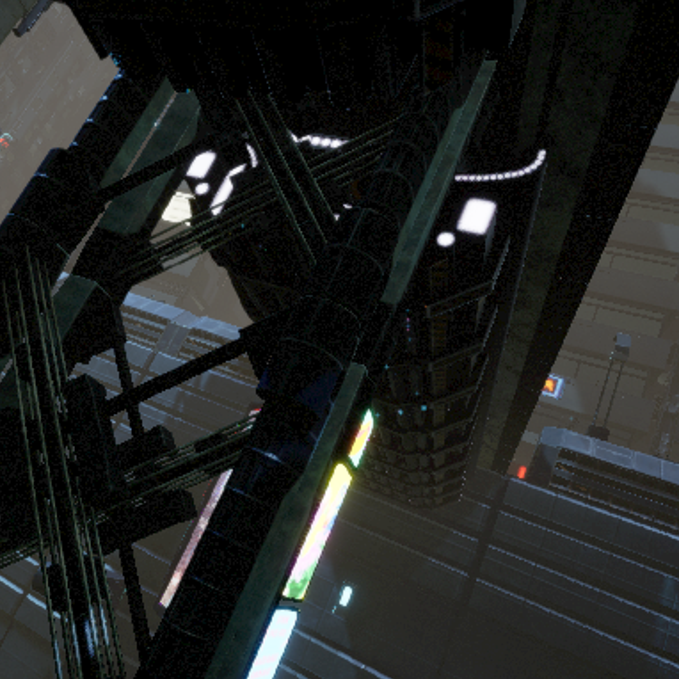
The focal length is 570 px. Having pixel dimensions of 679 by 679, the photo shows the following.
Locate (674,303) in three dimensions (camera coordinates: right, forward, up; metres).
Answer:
(14.72, 27.69, 1.51)

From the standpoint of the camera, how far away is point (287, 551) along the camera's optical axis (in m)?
3.61

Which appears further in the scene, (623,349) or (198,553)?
(623,349)

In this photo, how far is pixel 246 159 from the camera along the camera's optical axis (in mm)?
4367

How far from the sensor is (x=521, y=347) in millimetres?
9612

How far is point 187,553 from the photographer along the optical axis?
16.3 metres

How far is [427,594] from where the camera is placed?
49.3 feet

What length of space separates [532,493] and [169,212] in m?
30.1

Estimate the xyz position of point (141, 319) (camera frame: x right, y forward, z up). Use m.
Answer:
(-7.54, 20.77, 0.75)

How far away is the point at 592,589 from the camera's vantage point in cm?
1443

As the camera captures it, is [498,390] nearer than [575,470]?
Yes

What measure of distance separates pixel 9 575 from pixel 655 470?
19260 millimetres

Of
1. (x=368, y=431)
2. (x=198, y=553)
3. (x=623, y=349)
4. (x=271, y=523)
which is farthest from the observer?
(x=623, y=349)

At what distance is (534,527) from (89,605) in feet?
47.1

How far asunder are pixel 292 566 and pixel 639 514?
14107 mm

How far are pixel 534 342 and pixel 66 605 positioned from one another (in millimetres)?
7938

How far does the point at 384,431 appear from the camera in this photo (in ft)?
32.0

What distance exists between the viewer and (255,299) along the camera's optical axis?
687cm

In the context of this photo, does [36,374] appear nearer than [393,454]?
Yes

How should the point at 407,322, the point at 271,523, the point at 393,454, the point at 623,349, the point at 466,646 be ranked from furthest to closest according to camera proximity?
the point at 623,349 > the point at 466,646 > the point at 393,454 > the point at 407,322 > the point at 271,523

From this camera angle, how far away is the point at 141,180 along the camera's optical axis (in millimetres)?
4329

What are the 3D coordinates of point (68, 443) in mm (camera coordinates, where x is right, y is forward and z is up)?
(-1739, 3413, -665)

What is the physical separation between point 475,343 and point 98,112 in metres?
4.56
